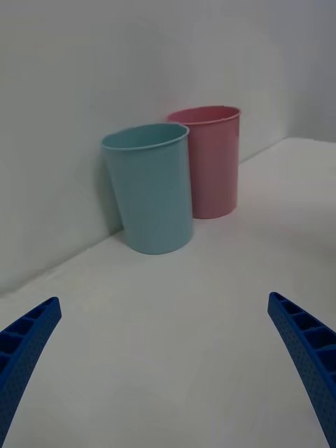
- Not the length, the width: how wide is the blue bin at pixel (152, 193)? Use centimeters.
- Somewhere near 14.7 centimeters.
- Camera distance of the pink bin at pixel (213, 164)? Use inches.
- I'd say 22.9 inches.
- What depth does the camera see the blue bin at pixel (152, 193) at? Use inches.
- Its depth is about 19.2 inches.
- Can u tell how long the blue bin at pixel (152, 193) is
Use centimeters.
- Maybe 26.7 centimeters.
